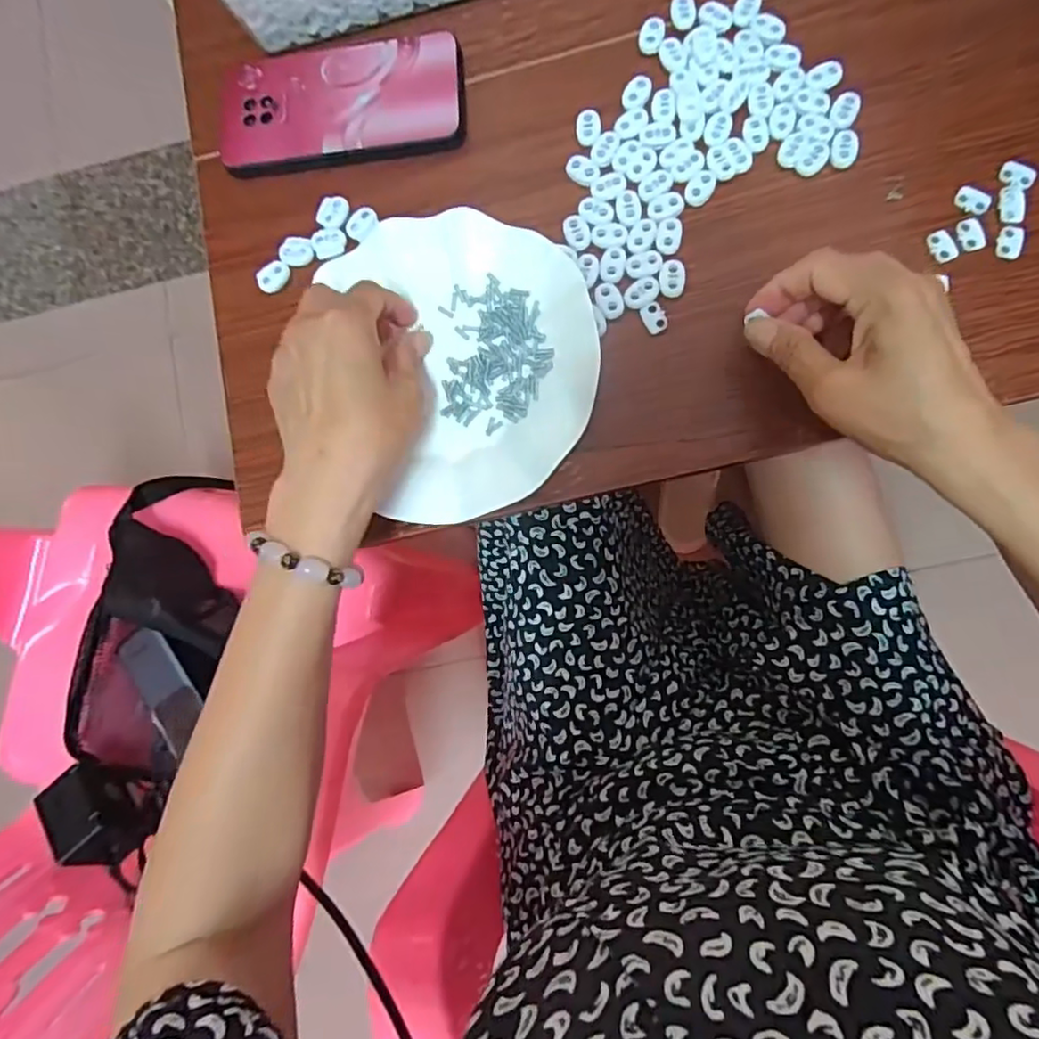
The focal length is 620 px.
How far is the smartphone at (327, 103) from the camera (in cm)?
40.8
